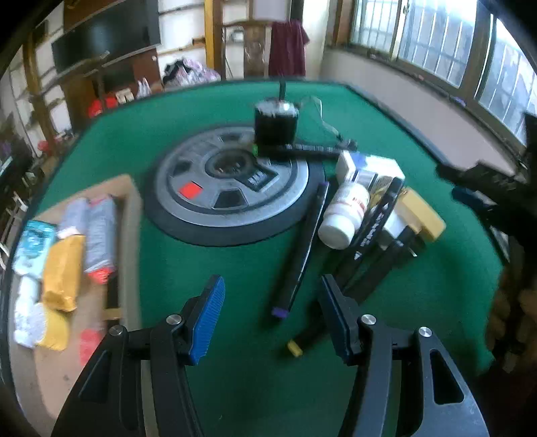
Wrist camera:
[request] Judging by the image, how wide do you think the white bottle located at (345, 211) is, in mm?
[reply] 31 mm.
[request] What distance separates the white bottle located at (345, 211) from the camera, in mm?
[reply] 157 mm.
